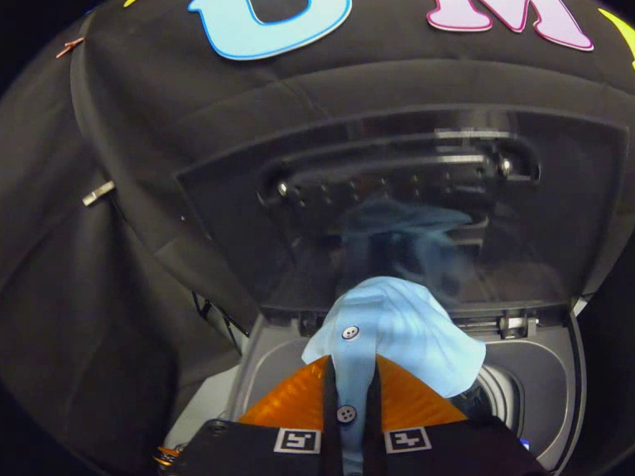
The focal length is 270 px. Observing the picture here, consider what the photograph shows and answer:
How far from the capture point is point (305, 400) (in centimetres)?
9.3

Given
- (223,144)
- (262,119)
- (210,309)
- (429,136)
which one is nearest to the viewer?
(429,136)

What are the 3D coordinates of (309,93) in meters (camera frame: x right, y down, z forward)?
(-0.024, -0.287, 0.411)

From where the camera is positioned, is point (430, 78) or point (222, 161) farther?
point (430, 78)

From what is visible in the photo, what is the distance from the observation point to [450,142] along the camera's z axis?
5.45 inches

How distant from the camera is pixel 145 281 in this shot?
0.773 metres

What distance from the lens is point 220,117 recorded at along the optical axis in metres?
0.478

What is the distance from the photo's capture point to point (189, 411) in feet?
2.494

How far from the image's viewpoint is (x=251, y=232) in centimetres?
23.7

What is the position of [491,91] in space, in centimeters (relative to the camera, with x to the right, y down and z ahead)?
(27.3, -28.8, 31.6)

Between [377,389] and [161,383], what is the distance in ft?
3.575

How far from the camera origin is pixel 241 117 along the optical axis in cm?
47.0

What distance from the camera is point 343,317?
0.156 meters

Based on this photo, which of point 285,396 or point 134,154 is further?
point 134,154

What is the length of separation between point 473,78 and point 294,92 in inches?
12.07

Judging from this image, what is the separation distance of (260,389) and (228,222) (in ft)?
0.669

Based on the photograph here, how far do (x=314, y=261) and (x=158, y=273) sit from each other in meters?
0.797

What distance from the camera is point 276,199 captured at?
0.666ft

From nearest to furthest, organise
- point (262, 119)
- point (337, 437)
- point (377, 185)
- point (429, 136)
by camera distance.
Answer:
1. point (337, 437)
2. point (429, 136)
3. point (377, 185)
4. point (262, 119)

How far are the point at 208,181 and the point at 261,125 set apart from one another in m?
0.329

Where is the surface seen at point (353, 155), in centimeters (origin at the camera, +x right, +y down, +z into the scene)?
(2.1, -6.0, 16.2)

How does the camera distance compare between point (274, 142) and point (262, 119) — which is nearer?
point (274, 142)

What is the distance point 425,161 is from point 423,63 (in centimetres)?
33.5
